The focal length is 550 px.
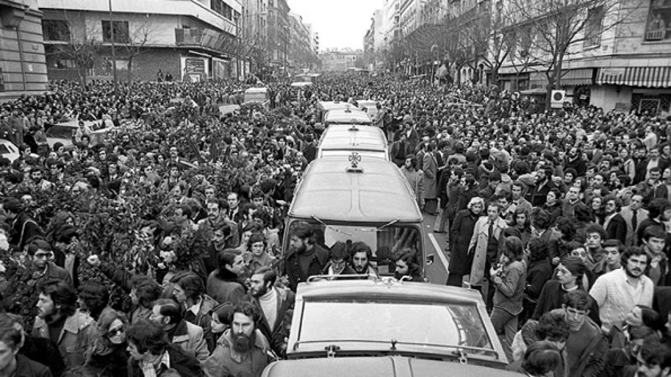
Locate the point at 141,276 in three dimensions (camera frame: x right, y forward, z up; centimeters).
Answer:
(-168, 471, -76)

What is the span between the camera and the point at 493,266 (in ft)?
20.7

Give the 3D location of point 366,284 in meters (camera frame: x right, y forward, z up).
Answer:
(0.22, 3.90, -0.68)

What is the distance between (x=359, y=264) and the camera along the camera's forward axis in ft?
17.3

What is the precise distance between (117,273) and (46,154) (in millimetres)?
9260

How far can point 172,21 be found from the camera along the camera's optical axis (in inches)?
2435

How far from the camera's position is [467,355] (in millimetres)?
3338

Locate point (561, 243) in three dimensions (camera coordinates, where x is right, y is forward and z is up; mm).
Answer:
(2601, 6297, -631)

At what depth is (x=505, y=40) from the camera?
3738 cm

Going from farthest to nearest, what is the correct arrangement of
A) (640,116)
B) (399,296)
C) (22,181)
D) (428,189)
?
(640,116), (428,189), (22,181), (399,296)

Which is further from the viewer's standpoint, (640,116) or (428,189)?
(640,116)

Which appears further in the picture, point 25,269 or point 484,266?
point 484,266

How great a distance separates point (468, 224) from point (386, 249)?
2.12 metres

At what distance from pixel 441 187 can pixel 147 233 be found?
7.25 meters

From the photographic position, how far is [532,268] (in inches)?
234

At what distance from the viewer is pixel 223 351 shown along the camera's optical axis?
150 inches

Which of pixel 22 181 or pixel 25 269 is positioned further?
pixel 22 181

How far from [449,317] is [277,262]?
107 inches

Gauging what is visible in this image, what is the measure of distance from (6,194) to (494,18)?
131 ft

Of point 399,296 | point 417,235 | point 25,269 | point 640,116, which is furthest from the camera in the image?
point 640,116

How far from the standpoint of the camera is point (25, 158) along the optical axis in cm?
1015

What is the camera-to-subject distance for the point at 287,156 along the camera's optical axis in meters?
12.1

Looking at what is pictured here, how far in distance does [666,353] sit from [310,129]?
15059mm
